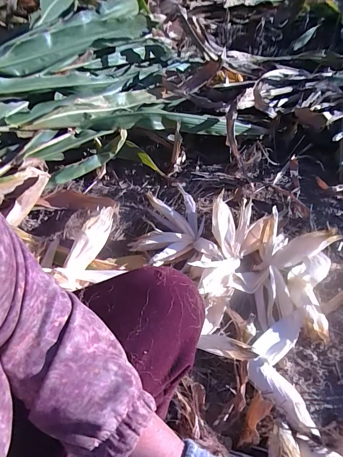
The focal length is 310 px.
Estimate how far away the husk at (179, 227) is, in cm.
96.5
